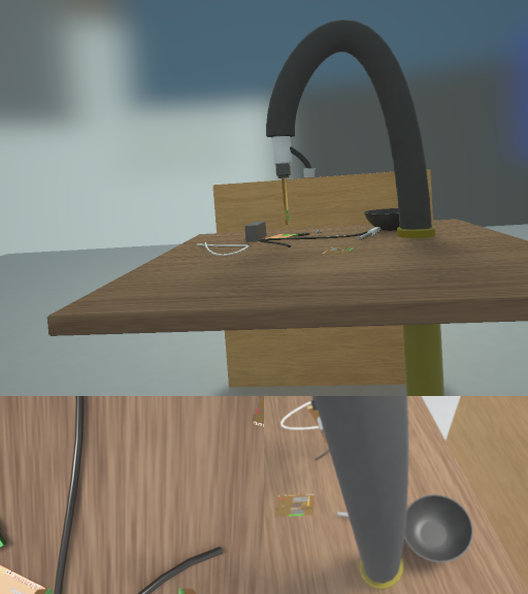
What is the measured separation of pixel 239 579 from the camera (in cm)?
16.5

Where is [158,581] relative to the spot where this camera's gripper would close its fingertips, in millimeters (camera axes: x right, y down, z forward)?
(29, 13, 46)

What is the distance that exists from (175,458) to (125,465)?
0.123ft

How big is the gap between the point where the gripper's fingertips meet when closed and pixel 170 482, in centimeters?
8.6

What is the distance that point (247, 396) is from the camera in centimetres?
15.3

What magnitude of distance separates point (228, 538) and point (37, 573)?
0.153 m

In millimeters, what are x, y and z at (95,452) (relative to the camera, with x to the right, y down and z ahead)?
(-27, -32, 156)

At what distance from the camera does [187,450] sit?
156mm

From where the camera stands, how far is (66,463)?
0.156 metres

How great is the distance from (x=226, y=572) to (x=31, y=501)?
0.162m

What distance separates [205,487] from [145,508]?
0.160 ft

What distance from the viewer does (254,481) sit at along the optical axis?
15.8 cm

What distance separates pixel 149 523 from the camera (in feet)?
0.527

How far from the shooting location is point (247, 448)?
0.156 m

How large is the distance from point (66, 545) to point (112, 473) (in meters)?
0.064

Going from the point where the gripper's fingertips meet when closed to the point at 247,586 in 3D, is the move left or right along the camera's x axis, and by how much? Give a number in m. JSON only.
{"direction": "right", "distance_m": 0.101}

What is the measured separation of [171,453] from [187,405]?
0.037m

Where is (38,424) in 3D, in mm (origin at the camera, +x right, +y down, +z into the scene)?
(-70, -53, 154)

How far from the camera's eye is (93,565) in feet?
0.535

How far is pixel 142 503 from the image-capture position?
15.9 cm

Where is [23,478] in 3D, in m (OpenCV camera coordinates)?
(-0.082, -0.012, 0.157)
